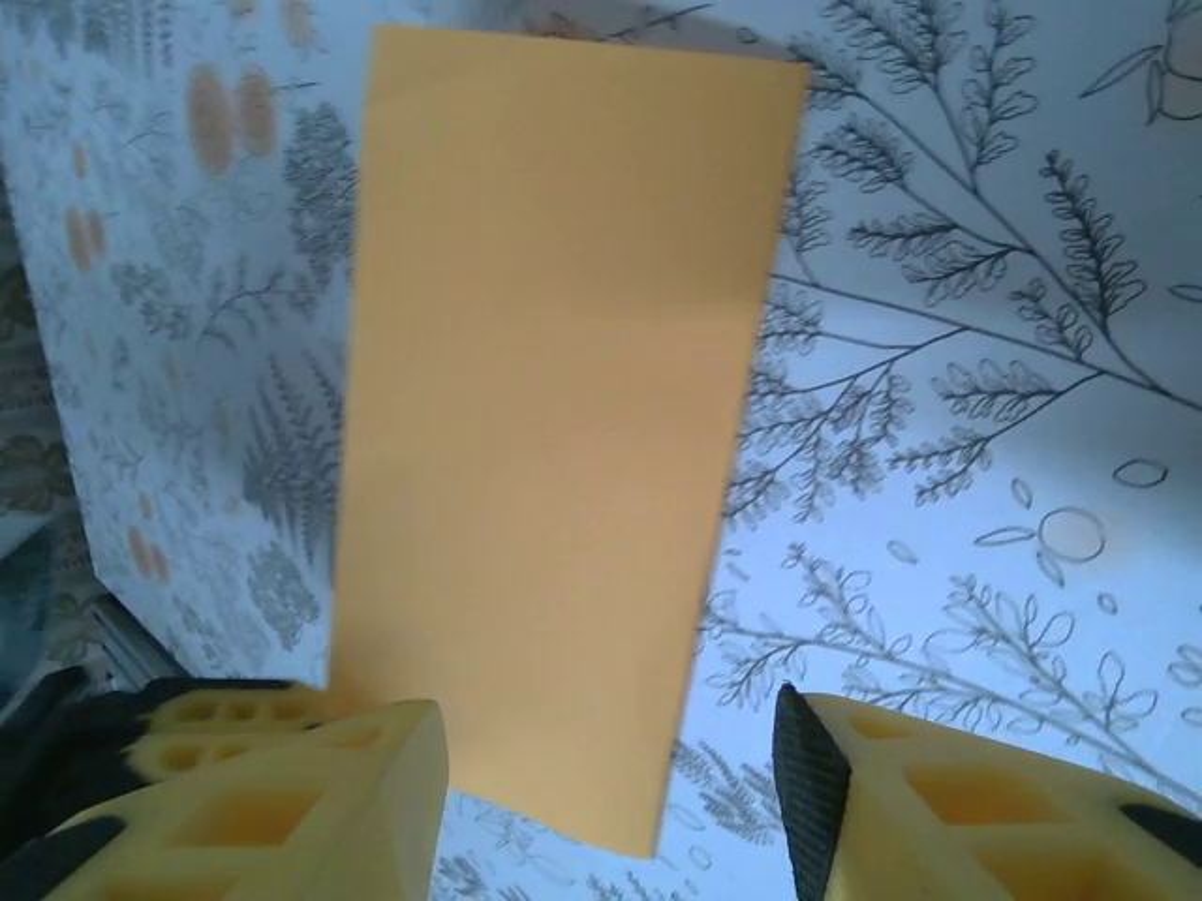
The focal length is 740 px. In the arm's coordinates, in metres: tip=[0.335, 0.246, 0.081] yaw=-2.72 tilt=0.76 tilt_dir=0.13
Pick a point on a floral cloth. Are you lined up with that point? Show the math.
Floral cloth: pixel (962, 535)
Going straight down, the gripper lands at: (850, 565)
Error right in the image ≈ 0.020 m
Error up in the image ≈ 0.011 m
Image right, in the arm's axes = (cos(yaw), sin(yaw)) = (cos(-2.72), sin(-2.72)) = (-0.912, -0.409)
Image up, in the arm's axes = (-sin(yaw), cos(yaw)) = (0.409, -0.912)
Move = error right * image right + error up * image up = 0.020 * (-0.912, -0.409) + 0.011 * (0.409, -0.912) = (-0.014, -0.018) m
New position = tip + move = (0.335, 0.246) + (-0.014, -0.018) = (0.321, 0.228) m
Length of the move = sqrt((-0.014)^2 + (-0.018)^2) = 0.023 m
Lined up (within 0.02 m)? 0.023 >= 0.02, so no
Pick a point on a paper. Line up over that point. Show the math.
Paper: pixel (570, 201)
Going straight down, the gripper lands at: (850, 565)
Error right in the image ≈ -0.054 m
Error up in the image ≈ 0.070 m
Image right, in the arm's axes = (cos(yaw), sin(yaw)) = (cos(-2.72), sin(-2.72)) = (-0.912, -0.409)
Image up, in the arm's axes = (-sin(yaw), cos(yaw)) = (0.409, -0.912)
Move = error right * image right + error up * image up = -0.054 * (-0.912, -0.409) + 0.070 * (0.409, -0.912) = (0.078, -0.042) m
New position = tip + move = (0.335, 0.246) + (0.078, -0.042) = (0.413, 0.204) m
Length of the move = sqrt(0.078^2 + (-0.042)^2) = 0.089 m
Lined up to begin with (within 0.02 m)? 0.089 >= 0.02, so no
